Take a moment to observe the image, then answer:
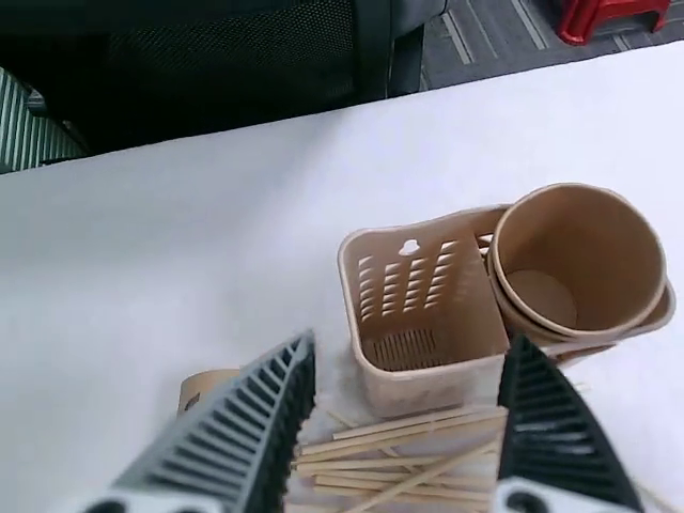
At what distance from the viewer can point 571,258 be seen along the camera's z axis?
265 millimetres

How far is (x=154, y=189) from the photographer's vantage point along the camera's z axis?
0.453 meters

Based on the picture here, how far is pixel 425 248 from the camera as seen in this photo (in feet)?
0.872

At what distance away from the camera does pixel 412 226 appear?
244mm

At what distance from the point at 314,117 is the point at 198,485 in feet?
1.440

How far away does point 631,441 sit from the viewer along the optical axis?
335 millimetres

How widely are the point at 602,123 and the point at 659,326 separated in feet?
1.016

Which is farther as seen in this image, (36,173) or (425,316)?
(36,173)

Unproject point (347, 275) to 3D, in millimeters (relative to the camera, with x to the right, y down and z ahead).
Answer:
(3, 9, 249)

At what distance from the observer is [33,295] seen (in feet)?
1.349

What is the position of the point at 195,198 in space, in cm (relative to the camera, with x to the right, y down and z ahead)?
(-13.6, -5.5, 44.7)

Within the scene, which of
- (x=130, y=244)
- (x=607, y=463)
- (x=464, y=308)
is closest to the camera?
(x=607, y=463)

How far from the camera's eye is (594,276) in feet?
0.834

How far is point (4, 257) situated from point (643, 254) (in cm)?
48.3

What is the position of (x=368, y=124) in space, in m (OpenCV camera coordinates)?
(0.026, -0.131, 0.474)

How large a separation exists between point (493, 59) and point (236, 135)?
1.326 metres

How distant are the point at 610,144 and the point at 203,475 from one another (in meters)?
0.473

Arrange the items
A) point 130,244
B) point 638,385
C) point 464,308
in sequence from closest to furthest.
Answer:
1. point 464,308
2. point 638,385
3. point 130,244

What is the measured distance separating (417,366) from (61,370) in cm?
27.7

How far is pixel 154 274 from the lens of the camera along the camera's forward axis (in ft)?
1.358

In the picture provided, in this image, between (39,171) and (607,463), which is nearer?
(607,463)

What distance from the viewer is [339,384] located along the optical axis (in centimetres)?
36.4

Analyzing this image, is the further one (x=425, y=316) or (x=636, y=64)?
(x=636, y=64)
